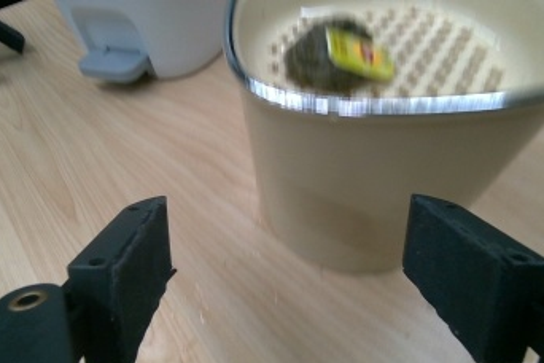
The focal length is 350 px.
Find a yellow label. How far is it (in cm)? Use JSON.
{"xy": [342, 53], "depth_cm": 16.1}
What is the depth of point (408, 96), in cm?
15.2
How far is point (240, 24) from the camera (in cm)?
16.4
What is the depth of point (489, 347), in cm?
6.8
